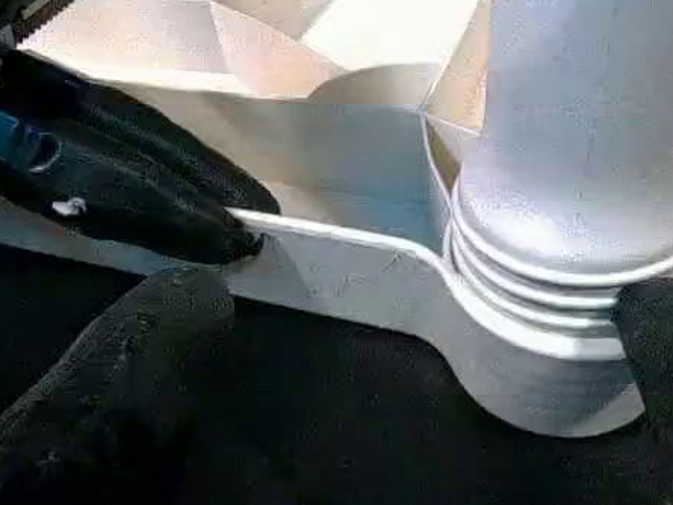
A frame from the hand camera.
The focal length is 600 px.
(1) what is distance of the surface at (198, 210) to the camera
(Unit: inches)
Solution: 5.1
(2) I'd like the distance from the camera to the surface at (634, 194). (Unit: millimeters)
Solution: 93
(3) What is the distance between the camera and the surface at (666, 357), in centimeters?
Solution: 7.7
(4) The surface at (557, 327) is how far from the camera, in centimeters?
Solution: 10.9
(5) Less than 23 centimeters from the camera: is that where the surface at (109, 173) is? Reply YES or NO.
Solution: YES
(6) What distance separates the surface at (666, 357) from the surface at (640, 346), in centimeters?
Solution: 0.8
